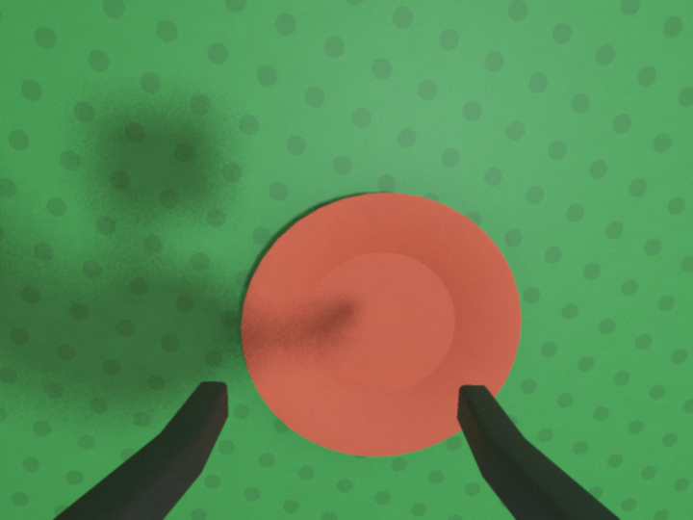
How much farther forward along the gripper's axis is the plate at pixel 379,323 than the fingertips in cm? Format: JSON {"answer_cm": 12.1}
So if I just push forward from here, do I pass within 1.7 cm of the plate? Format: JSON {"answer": false}
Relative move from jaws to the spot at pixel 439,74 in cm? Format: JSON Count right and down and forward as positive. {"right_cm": 4.8, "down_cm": -11.2, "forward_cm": 12.3}
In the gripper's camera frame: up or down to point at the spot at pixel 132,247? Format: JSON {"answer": "up"}
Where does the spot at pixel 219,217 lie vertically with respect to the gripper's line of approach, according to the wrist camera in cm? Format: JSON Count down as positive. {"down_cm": -4.0}
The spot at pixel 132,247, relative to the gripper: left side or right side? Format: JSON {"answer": "left"}
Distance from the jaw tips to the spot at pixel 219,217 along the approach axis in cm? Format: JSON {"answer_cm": 11.9}
